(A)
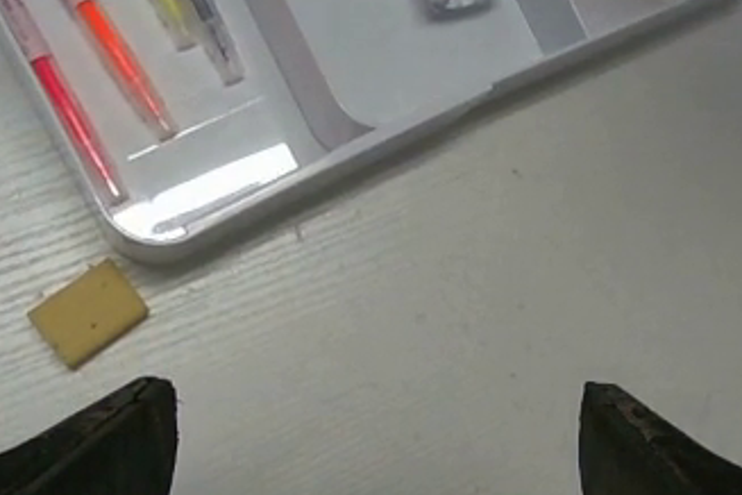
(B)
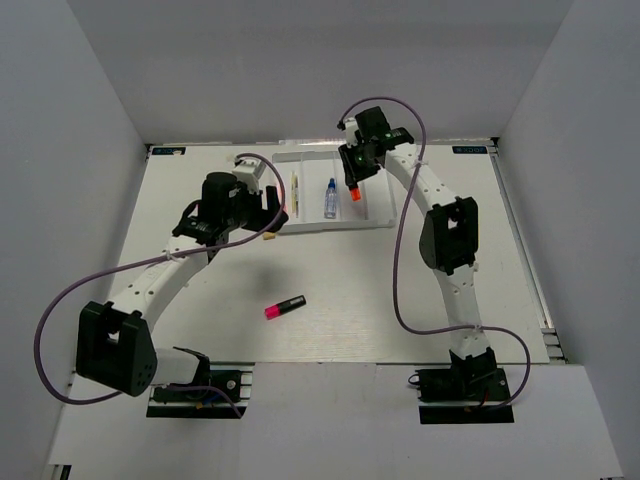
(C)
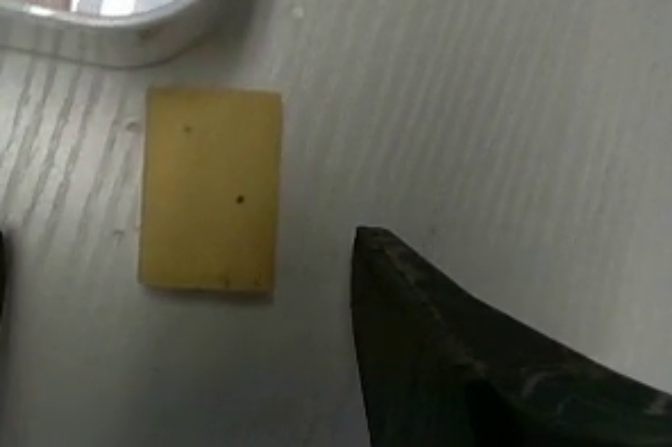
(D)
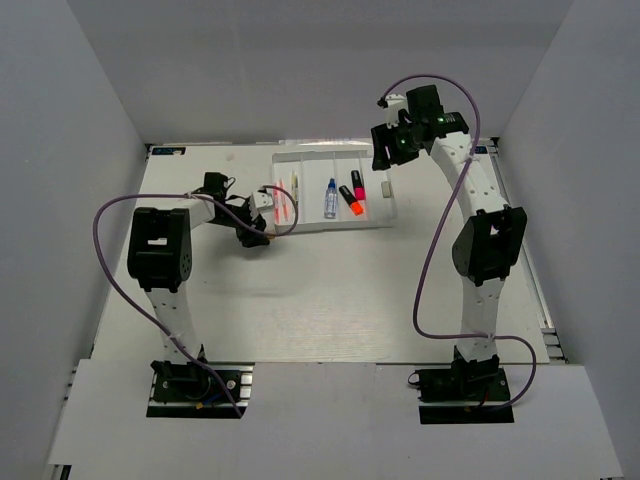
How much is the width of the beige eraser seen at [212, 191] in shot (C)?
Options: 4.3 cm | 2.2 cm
2.2 cm
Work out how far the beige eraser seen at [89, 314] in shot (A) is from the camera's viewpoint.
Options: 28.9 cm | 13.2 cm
28.9 cm
